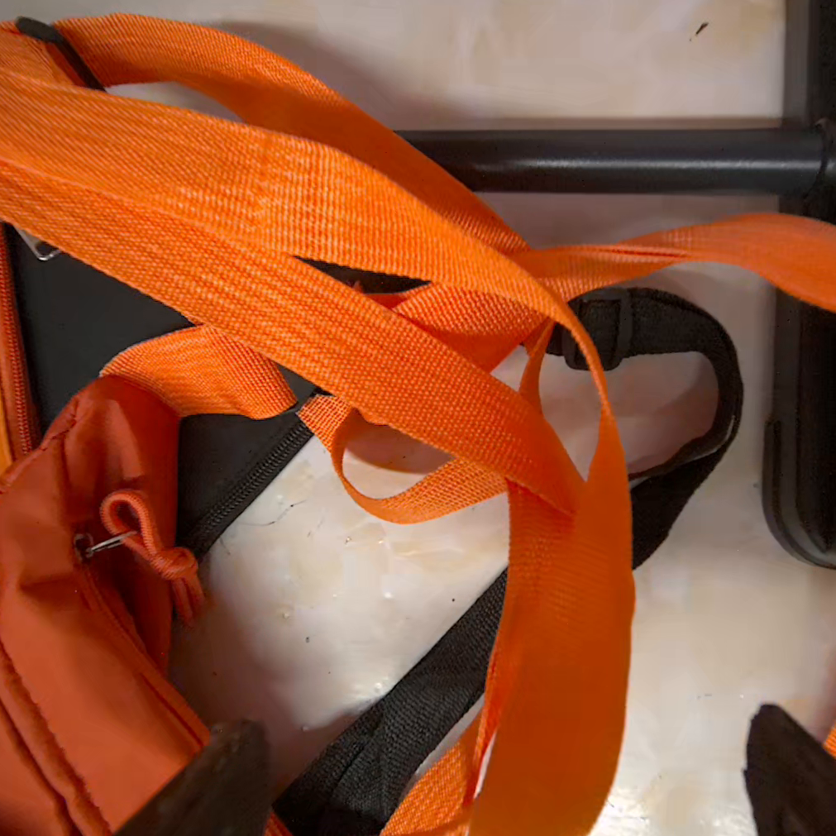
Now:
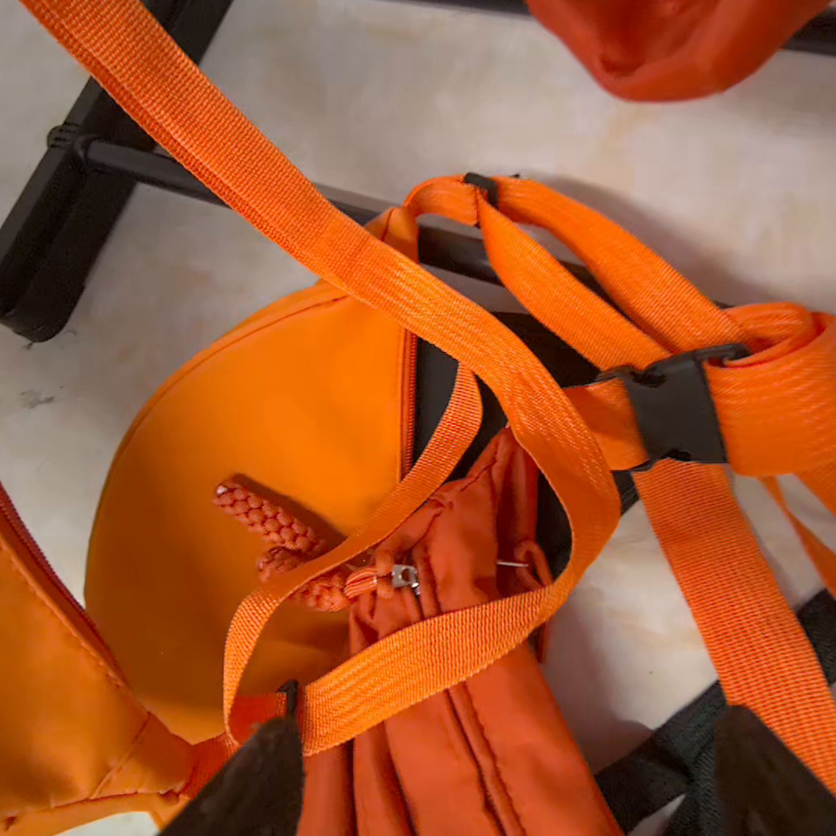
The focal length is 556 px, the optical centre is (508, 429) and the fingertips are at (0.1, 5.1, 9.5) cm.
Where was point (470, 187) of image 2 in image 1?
[28, 40]
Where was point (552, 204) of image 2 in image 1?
[176, 45]
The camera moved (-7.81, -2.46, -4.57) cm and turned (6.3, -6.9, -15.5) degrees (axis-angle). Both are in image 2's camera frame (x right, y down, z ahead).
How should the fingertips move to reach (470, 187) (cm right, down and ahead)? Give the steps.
Match in image 1: (28, 40)
Lens distortion: small
With the camera's turn undone = (28, 40) rotated by (-6.3, 6.9, 15.5) degrees = (255, 62)
Shift in x = 255 - 470 = -215 px
Pixels from centre = 255 - 508 = -253 px
Depth = (focal length · move right - pixels from centre · move ahead) / shift = (556 · (-7.81) - (-253) · (-4.57)) / (-215) = (-4342.36 - 1156.21) / (-215) = -5498.57 / (-215) = 25.6 cm
Right of the camera ≈ -1.7 cm
Down from the camera ≈ -10.4 cm
From the fingertips = (right, down, depth) - fingertips = (-1.7, -10.4, 25.6) - (0.1, 5.1, 9.5) = (-1.8, -15.5, 16.1) cm
Would closing now pinch that exact spot? no
